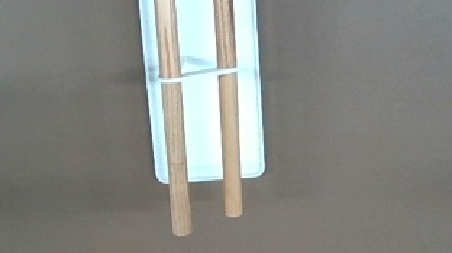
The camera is 0.527 metres above the table.
